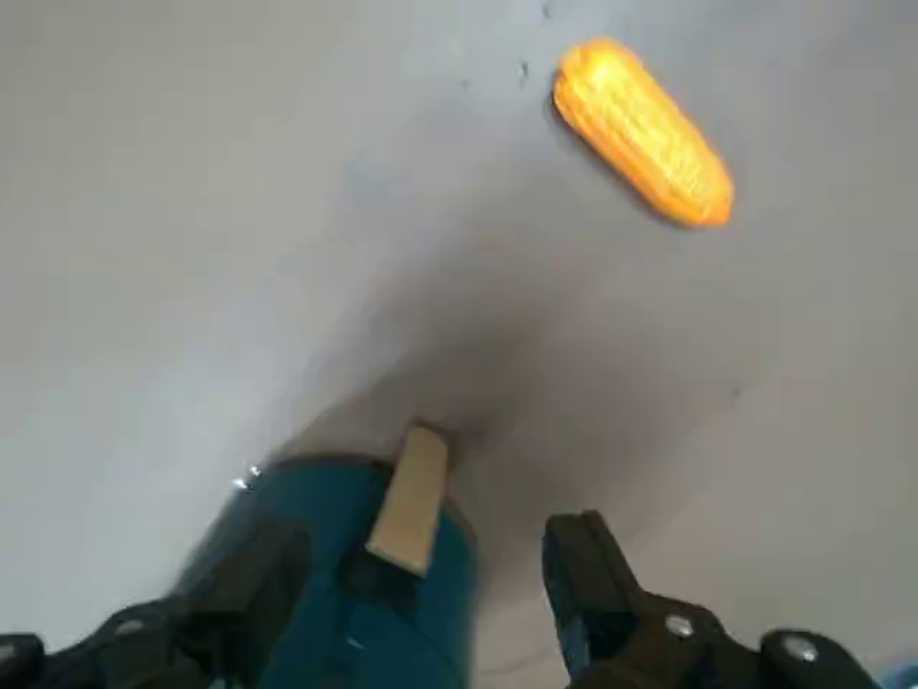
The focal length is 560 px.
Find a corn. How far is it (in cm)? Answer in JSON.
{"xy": [613, 104], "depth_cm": 29.4}
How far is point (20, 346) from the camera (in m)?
0.41
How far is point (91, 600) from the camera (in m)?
0.51
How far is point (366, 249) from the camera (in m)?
0.37
